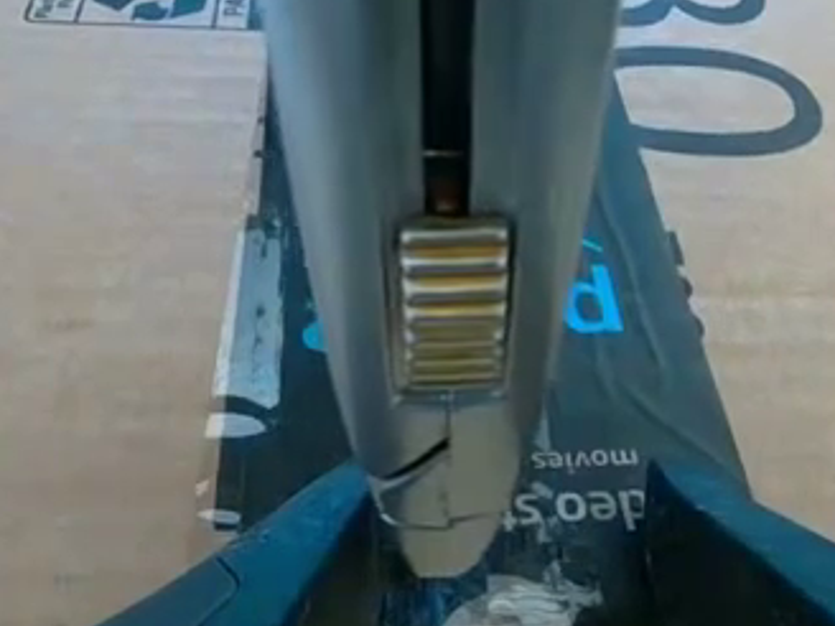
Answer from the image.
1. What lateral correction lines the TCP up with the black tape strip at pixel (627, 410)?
It comes to 1.9 cm to the right.
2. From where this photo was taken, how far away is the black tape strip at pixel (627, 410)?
About 11.9 cm.
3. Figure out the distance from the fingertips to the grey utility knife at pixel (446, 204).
5.7 cm from the fingertips.
